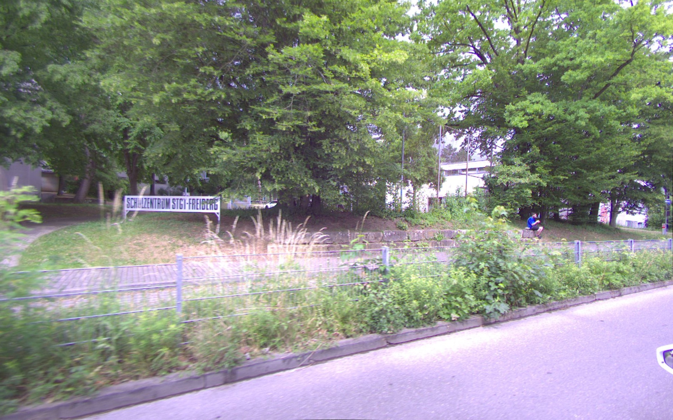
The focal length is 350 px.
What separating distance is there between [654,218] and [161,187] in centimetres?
7123

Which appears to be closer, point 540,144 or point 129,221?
point 129,221

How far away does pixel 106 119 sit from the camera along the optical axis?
1306cm

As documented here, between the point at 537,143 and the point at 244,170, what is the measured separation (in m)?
16.5

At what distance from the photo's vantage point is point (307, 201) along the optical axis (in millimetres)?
13210

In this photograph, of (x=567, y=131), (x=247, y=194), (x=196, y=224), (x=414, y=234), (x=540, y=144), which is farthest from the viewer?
(x=540, y=144)

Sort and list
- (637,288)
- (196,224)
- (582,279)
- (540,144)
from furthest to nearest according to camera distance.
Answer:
(540,144), (196,224), (637,288), (582,279)

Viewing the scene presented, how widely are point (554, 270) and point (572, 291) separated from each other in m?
0.44

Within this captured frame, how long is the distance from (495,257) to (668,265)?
666 cm

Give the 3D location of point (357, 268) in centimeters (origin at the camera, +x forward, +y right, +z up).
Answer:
(531, 28, -84)

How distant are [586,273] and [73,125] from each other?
54.0ft

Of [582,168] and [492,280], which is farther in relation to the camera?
[582,168]

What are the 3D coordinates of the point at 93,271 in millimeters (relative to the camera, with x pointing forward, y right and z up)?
(7193, -5117, -1174)

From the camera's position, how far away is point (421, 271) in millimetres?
5263

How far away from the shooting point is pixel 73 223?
1196 centimetres

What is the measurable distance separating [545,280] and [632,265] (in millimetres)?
3654

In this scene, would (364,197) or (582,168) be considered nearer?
(364,197)

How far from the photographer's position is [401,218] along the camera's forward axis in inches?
555

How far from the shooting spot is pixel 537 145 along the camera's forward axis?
1927 cm

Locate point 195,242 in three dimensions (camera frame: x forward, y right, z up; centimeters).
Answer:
(1019, -425, -86)

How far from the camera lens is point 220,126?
13080 mm

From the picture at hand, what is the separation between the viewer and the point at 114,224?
11689mm

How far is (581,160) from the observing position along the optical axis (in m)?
17.6
